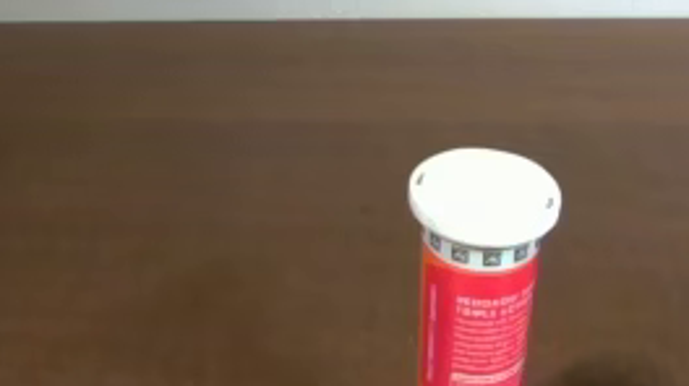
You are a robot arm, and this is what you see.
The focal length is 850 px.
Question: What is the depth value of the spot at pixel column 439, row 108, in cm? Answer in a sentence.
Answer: The spot at pixel column 439, row 108 sits 51 centimeters from the camera.

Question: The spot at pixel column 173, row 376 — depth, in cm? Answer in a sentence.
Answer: The estimated depth of the spot at pixel column 173, row 376 from the camera is 34 centimeters.

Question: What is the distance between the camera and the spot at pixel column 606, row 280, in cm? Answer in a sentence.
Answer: The camera's distance to the spot at pixel column 606, row 280 comes out to 38 centimeters.

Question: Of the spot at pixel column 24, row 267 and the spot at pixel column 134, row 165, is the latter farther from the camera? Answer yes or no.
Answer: yes

